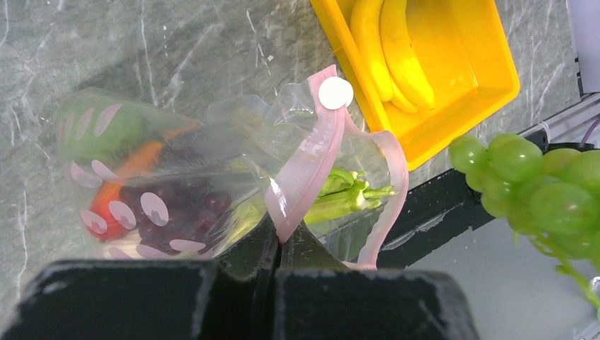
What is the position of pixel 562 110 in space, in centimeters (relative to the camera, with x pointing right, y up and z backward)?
(51.9, 11.7, -59.9)

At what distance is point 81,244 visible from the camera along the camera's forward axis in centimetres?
34.5

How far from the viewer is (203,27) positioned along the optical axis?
0.368 metres

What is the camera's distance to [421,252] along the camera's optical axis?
1.655 ft

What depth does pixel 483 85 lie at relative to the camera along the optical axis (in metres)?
0.502

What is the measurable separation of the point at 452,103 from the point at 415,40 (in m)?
0.119

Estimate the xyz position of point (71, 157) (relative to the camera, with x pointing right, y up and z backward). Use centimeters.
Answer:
(-24.7, 1.3, -32.7)

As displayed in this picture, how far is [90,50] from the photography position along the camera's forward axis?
331 millimetres

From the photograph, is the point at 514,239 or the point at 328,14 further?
the point at 514,239

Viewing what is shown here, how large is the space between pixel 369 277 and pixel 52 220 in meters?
0.413

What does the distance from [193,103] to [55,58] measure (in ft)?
0.476

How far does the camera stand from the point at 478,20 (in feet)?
1.499

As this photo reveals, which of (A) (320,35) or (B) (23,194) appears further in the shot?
(A) (320,35)

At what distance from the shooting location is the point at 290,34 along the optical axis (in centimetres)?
40.3

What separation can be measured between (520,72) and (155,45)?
60.2cm

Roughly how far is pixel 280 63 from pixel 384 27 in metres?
0.137

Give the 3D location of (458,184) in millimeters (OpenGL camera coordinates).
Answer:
(270, -25, -519)

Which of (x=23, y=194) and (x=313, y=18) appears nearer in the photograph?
(x=23, y=194)

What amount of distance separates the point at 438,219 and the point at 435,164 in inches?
3.66

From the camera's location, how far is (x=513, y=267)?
1.925 ft

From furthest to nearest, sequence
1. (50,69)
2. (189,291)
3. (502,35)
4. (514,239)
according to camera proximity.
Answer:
1. (514,239)
2. (502,35)
3. (50,69)
4. (189,291)

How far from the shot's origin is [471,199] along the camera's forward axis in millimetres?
532

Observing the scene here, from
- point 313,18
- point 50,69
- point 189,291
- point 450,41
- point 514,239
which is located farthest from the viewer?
point 514,239
